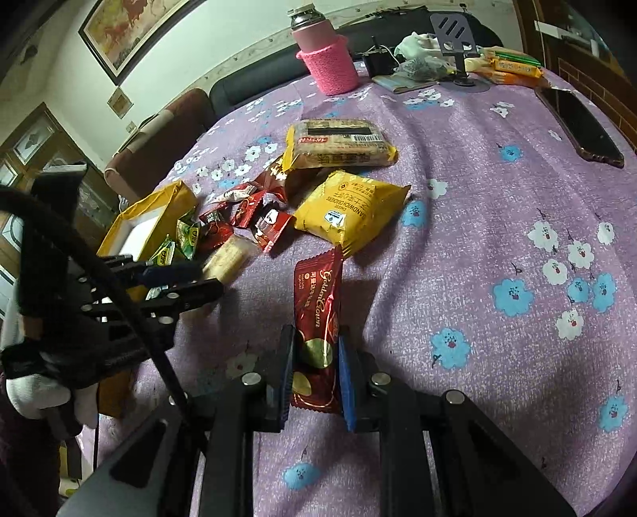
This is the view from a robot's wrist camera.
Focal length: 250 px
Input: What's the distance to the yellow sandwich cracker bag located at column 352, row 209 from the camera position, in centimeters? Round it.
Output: 14 cm
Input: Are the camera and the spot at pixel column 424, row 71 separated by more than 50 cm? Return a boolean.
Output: False
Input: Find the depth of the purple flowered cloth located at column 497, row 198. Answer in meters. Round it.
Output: 0.13 m
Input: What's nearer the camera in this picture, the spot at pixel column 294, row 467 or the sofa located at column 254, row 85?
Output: The spot at pixel column 294, row 467
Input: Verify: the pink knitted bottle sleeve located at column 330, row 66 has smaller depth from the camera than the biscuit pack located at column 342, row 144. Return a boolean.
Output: False
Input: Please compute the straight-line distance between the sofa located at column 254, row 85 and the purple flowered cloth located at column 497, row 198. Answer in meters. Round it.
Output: 1.53 m
